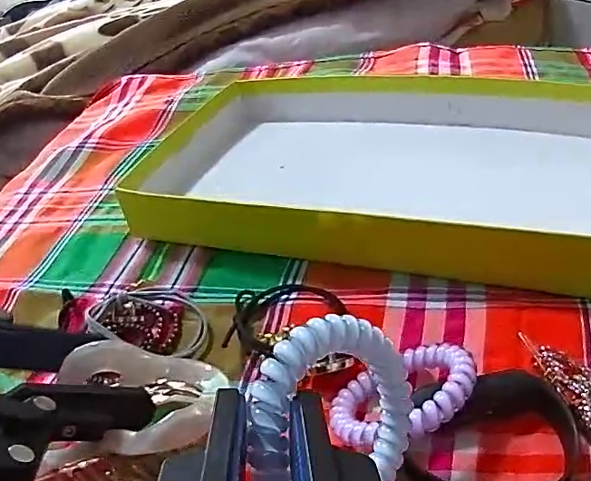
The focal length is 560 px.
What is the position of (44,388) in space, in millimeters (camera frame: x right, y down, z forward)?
(-77, 45, 155)

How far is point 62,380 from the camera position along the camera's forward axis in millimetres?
183

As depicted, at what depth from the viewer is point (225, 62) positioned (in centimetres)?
65.8

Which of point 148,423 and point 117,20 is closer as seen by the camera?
point 148,423

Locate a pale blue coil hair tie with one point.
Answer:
[328,376]

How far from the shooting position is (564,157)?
297 mm

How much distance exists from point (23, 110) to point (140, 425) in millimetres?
532

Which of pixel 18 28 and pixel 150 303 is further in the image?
pixel 18 28

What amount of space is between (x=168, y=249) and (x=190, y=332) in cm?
7.0

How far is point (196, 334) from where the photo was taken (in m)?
0.24

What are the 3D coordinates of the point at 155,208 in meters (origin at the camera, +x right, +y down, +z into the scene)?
(-0.075, -0.018, 0.295)

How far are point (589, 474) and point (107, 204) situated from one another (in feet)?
1.05

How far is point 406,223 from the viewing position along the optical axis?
230 mm

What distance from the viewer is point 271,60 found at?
676 millimetres

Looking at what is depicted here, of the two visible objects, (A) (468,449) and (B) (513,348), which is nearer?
(A) (468,449)

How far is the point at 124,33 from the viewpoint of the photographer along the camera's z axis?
664 millimetres

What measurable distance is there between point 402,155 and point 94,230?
196 millimetres

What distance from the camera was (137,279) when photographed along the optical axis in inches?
11.38
